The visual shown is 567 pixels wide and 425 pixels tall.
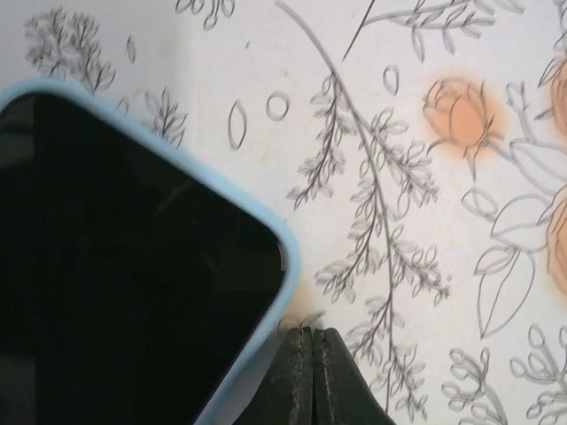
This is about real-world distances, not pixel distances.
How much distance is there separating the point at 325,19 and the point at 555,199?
7.9 centimetres

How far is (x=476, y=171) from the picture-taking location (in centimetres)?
9.9

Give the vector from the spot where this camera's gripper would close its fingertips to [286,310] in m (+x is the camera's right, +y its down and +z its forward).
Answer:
(-0.006, -0.009, 0.002)

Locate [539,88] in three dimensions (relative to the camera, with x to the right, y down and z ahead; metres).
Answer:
(0.070, -0.034, 0.099)

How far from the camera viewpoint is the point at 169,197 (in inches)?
3.72

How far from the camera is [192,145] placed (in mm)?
96

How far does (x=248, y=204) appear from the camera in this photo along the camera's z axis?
0.097 m

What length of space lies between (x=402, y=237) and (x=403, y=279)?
1.1cm

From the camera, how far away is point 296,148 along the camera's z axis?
0.097m

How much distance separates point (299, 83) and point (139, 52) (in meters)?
0.040

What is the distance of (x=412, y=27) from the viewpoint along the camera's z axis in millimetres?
98

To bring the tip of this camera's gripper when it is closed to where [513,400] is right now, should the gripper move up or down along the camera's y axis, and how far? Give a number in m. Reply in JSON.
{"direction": "down", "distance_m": 0.017}

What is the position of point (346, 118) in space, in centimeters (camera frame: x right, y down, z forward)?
(1.6, -2.4, 9.8)

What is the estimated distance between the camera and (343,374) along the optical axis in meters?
0.066

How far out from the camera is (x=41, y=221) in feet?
0.307

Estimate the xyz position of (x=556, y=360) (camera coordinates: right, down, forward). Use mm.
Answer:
(75, 41, 100)

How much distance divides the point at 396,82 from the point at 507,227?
4.9 cm

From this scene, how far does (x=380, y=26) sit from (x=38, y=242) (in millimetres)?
100

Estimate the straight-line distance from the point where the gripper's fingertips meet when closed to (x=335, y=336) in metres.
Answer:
0.015

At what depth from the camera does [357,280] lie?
98mm

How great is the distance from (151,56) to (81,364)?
77mm

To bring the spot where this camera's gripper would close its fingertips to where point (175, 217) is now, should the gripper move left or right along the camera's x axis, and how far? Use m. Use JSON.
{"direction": "left", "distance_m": 0.033}
